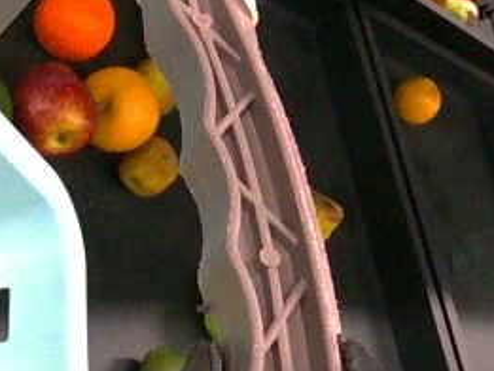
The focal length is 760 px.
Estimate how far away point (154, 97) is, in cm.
74.4
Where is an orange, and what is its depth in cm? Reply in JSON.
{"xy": [72, 17], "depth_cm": 71.6}
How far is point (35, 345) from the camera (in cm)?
27.1
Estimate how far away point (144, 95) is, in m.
0.734
